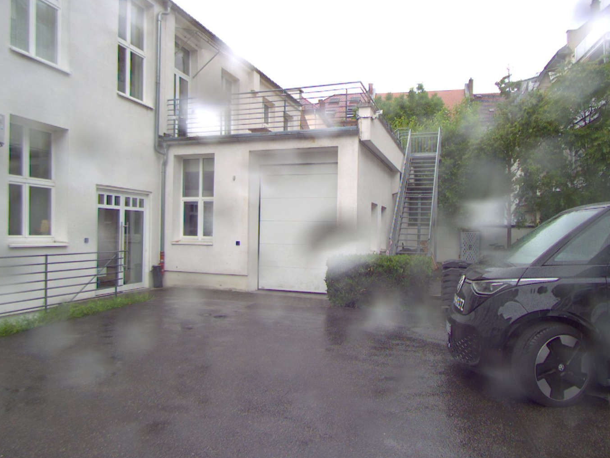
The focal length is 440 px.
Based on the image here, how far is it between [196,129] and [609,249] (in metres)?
12.9

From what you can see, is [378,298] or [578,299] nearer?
[578,299]

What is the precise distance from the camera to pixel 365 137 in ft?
35.7

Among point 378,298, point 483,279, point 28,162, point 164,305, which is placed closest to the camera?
point 483,279

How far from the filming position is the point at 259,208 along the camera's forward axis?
490 inches

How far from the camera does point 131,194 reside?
11.9 metres

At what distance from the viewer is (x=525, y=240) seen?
4119 mm

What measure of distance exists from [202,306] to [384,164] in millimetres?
7471

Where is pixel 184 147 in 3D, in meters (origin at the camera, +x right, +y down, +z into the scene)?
(-3.36, -2.18, 12.40)

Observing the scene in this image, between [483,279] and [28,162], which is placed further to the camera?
[28,162]

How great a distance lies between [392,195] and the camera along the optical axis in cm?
1712

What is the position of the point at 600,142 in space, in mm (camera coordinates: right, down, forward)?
(9345, -2637, 14148)

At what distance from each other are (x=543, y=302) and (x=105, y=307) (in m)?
7.13

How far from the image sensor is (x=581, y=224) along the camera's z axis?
13.5 ft

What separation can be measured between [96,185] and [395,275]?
7.35 meters

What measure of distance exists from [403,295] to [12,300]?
24.9ft

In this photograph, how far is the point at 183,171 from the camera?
522 inches

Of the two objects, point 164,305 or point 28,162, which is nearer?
point 28,162

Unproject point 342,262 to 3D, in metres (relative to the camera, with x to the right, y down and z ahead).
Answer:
(0.75, 0.64, 8.93)

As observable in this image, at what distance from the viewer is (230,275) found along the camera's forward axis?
1198 centimetres

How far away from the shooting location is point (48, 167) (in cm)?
975

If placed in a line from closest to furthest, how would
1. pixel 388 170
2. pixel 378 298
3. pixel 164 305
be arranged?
pixel 378 298, pixel 164 305, pixel 388 170

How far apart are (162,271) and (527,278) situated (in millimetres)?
10554
